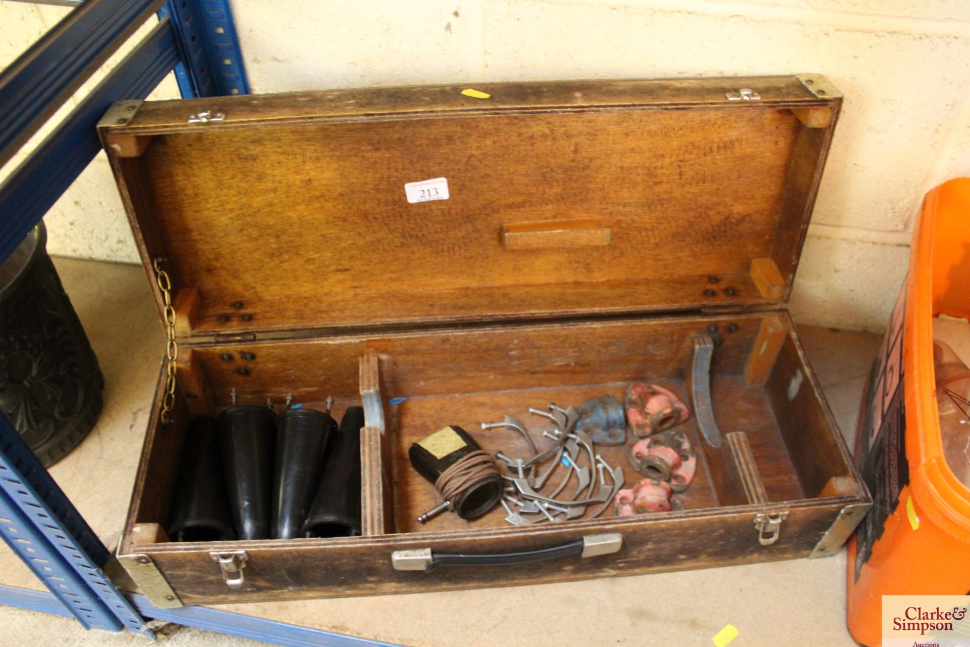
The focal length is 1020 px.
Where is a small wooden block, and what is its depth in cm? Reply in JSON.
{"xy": [555, 235], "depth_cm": 108.6}
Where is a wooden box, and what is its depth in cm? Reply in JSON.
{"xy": [484, 308], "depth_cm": 112.2}
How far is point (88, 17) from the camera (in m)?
0.92
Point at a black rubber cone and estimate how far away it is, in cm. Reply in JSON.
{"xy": [248, 467], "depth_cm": 104.1}
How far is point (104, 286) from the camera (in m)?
1.34
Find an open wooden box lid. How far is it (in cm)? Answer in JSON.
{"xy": [501, 209], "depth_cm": 107.6}
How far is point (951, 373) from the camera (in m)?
1.03
